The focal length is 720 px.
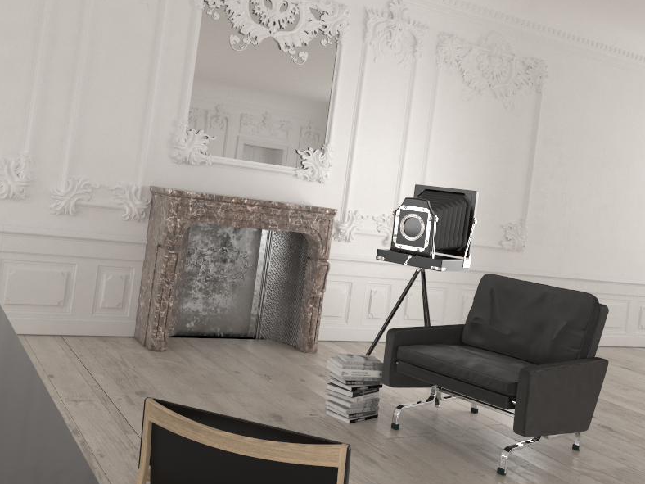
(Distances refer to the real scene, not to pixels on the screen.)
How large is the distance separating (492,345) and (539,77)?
13.4ft

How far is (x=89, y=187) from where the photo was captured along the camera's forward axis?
5.59 meters

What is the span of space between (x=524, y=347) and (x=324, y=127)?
286cm

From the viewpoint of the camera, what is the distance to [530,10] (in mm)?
7617

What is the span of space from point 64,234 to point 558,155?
17.7 ft

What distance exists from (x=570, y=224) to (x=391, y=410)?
4374 millimetres

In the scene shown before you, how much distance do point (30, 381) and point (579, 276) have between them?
7.82 metres

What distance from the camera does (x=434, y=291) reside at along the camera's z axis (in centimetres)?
747

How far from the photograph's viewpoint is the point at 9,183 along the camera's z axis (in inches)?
207

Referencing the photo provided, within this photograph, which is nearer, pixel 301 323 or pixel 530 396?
pixel 530 396

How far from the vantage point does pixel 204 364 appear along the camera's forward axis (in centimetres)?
538

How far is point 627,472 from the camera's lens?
4384mm

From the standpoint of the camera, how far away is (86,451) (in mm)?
3483

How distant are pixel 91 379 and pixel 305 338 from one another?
82.7 inches

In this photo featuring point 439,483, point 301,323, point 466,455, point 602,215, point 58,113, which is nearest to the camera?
point 439,483

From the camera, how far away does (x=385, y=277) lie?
23.3 feet

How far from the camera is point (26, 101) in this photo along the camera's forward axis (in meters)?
5.26

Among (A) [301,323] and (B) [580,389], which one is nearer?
(B) [580,389]

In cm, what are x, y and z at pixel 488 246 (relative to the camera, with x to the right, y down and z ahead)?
(174, 4, 773)

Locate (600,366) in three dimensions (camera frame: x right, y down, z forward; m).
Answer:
(1.65, 0.73, 4.48)

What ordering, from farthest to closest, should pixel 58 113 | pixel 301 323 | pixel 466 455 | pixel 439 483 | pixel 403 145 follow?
pixel 403 145
pixel 301 323
pixel 58 113
pixel 466 455
pixel 439 483

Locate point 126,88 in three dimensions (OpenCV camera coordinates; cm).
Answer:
(-157, -122, 563)

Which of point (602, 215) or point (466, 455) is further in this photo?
point (602, 215)
